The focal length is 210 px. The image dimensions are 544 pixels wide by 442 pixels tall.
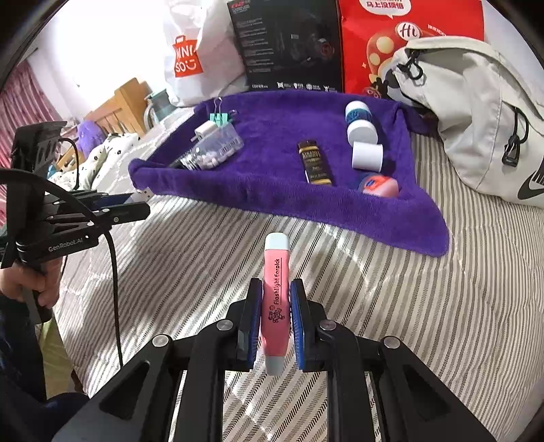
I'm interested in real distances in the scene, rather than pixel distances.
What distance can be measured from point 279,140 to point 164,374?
10.63 inches

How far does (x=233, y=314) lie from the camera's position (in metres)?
0.087

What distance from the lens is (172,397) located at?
0.049 meters

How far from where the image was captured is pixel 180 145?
0.938ft

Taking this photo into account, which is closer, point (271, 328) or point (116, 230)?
point (271, 328)

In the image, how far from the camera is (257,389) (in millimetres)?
119

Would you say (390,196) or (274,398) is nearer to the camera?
(274,398)

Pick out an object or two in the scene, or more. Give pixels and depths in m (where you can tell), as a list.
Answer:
- towel (272, 136): 0.265 m
- pink earpick pen (276, 262): 0.124 m
- grey backpack (475, 112)

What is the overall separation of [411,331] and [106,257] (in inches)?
13.72

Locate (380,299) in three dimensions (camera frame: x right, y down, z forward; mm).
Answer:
(79, 51, 139)

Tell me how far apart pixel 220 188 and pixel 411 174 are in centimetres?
18.0

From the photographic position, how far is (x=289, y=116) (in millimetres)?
288

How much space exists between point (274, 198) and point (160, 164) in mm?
193

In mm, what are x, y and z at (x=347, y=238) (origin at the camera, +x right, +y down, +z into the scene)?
(60, 6, 171)

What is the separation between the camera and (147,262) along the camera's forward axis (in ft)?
0.646

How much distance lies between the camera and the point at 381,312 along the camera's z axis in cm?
13.4

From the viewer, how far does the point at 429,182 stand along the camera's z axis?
187 millimetres

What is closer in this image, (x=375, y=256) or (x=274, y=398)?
(x=274, y=398)
